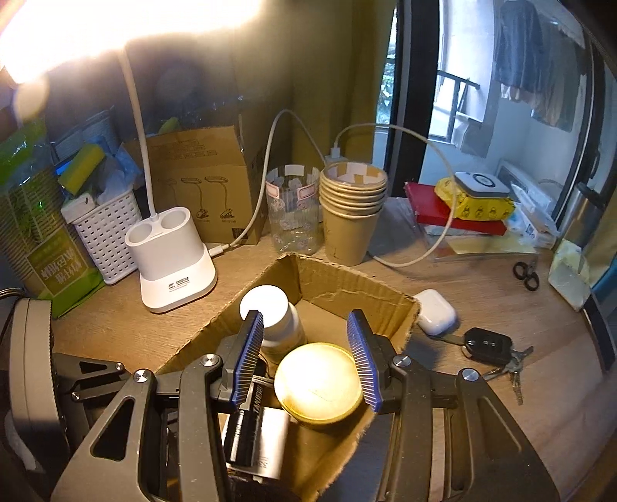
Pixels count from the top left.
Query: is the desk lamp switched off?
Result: no, it's lit
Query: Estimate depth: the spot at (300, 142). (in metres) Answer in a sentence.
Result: The spot at (300, 142) has a depth from the camera of 0.354 metres.
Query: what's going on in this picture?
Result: a gripper is held over an open cardboard box with a few items in it, on a wooden desk with a lit lamp, stacked paper cups, keys and other clutter near a window.
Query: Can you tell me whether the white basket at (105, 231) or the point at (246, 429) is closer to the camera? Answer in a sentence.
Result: From the camera's viewpoint, the closer of the white basket at (105, 231) and the point at (246, 429) is the point at (246, 429).
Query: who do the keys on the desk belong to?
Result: can't tell from the photo
